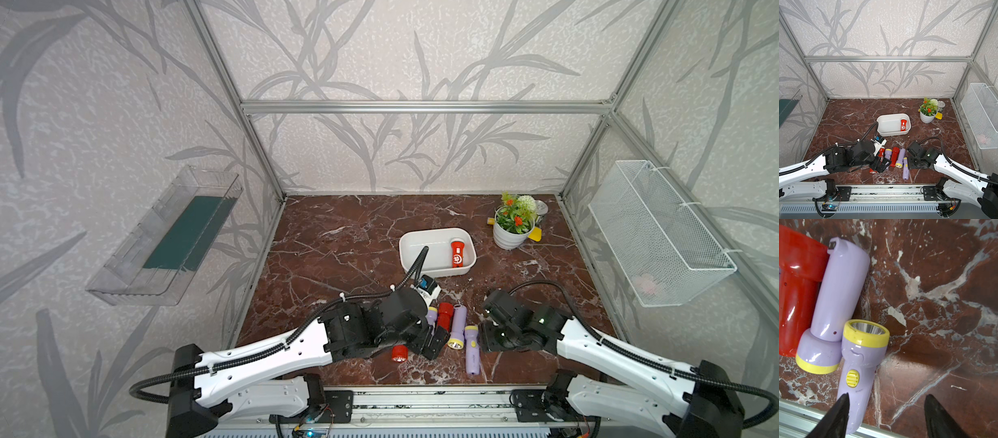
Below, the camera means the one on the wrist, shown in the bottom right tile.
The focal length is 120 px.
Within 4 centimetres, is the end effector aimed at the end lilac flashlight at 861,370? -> yes
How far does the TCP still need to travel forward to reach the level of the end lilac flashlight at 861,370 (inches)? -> Around 1.0 inches forward.
